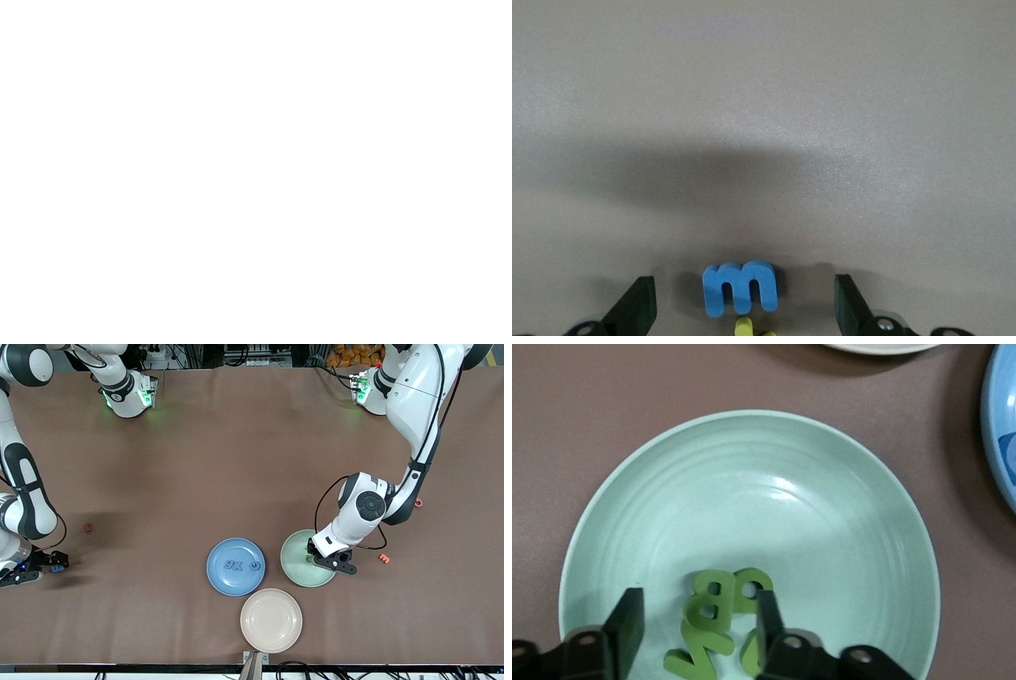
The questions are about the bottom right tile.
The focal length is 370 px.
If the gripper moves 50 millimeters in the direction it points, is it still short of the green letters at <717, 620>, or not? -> nope
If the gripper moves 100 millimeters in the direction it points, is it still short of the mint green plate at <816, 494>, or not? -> nope
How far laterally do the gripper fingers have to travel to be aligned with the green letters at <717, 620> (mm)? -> right 7 millimeters
